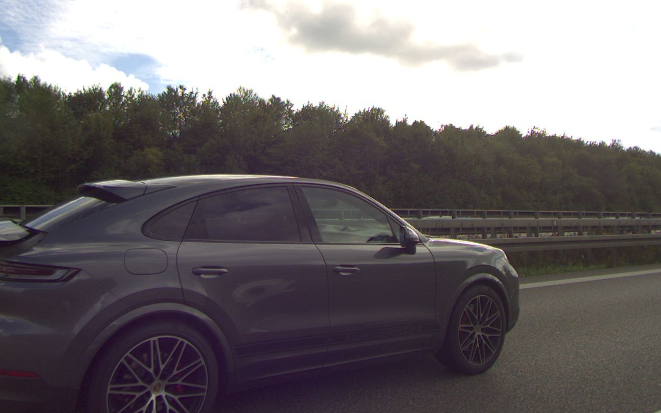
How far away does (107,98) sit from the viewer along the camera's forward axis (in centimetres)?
6403

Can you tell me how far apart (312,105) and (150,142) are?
91.2 feet

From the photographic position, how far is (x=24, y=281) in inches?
90.2

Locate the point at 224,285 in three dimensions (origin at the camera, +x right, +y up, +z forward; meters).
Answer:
(-0.67, -0.48, 3.01)

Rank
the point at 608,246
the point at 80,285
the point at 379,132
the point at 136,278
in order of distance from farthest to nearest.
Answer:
the point at 379,132 → the point at 608,246 → the point at 136,278 → the point at 80,285

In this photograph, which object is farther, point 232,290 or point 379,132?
point 379,132

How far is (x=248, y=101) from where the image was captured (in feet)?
243

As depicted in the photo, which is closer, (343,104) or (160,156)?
(160,156)

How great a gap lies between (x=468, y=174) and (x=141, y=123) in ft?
166

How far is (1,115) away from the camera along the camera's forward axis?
5146 cm

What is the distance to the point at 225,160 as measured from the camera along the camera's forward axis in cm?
5908

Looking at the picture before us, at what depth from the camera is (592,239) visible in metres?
13.3

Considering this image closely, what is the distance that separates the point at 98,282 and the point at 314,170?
61.7 m

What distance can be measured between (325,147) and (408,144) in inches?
553

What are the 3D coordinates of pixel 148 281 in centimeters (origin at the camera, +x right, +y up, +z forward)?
(-102, -40, 263)

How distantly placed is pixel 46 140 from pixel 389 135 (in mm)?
47519

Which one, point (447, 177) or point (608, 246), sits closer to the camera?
point (608, 246)

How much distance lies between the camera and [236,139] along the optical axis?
201ft

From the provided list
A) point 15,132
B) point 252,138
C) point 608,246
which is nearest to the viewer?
point 608,246

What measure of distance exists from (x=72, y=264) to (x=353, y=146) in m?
69.6

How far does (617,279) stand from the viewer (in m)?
10.3

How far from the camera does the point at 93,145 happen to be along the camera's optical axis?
55.9 meters

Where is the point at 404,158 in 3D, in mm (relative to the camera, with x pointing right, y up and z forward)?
(11115, 7114, 76614)
